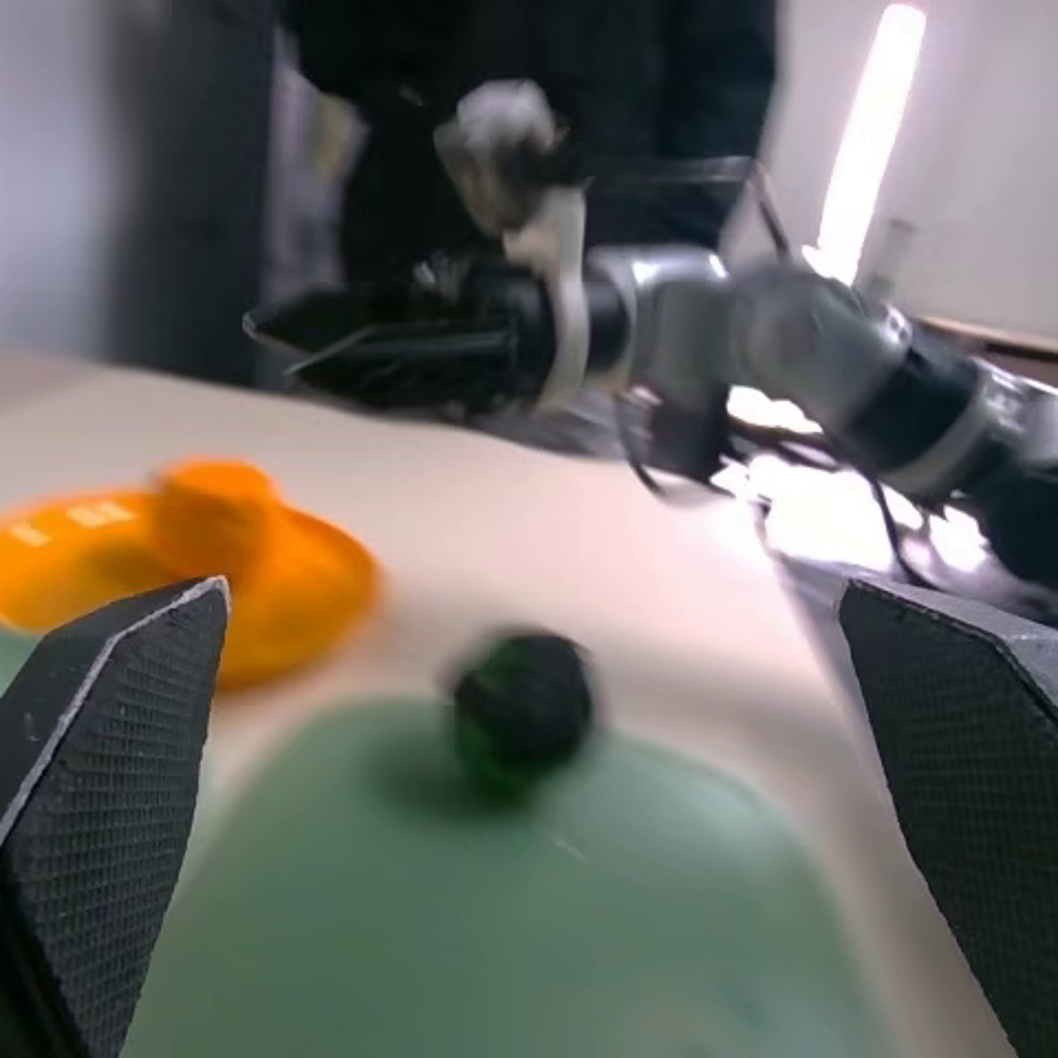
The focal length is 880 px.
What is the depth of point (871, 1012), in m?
0.256
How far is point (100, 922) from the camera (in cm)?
6.6
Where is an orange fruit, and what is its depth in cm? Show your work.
Location: (217, 514)
Edges: (152, 512), (275, 527)
Size in the image = sqrt((275 - 152)^2 + (527 - 512)^2) = 124 px
Physical size ≈ 6.1 cm
Distance from the camera = focal length * physical size / size in the image = 880 * 6.1 / 124 = 43.3 cm
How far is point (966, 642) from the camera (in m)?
0.077
